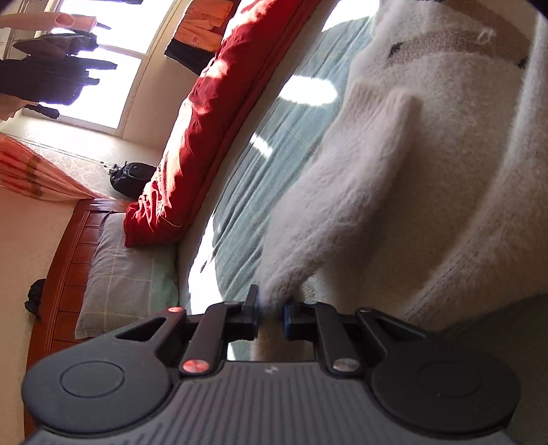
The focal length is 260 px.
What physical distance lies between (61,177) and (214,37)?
1.235 meters

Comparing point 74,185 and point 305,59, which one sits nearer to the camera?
point 305,59

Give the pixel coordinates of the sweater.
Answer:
(393,191)

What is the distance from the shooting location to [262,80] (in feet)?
1.851

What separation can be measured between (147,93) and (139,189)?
1.043m

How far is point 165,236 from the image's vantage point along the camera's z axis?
87.5 cm

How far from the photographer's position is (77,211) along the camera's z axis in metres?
1.080

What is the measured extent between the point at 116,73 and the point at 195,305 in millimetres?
2216

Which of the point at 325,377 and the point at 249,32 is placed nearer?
the point at 325,377

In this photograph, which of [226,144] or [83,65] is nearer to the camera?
[226,144]

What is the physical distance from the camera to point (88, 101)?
5.563 feet

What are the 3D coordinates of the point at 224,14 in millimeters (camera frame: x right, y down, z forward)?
(-288, -1326, 1116)

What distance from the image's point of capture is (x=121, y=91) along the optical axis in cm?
175.5

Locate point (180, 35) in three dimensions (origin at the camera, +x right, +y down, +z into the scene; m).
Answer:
(-0.575, -1.233, 1.177)

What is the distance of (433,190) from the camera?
11.3 centimetres

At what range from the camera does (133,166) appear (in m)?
1.507

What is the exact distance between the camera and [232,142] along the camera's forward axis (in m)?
0.669

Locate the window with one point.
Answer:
(117, 84)

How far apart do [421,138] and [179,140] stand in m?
0.831

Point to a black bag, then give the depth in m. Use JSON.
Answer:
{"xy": [132, 180], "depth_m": 1.433}
